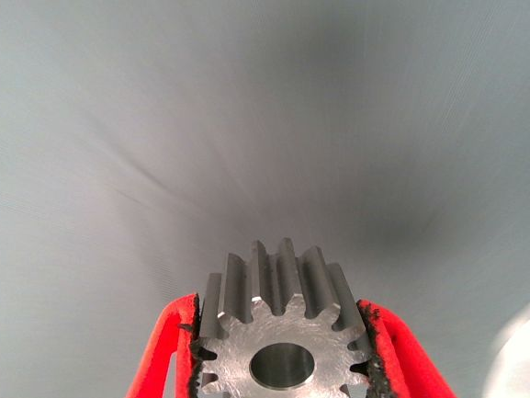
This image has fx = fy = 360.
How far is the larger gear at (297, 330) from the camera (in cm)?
7.7
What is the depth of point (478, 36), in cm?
12.3
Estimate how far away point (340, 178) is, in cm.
14.7
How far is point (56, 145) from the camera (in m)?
0.151
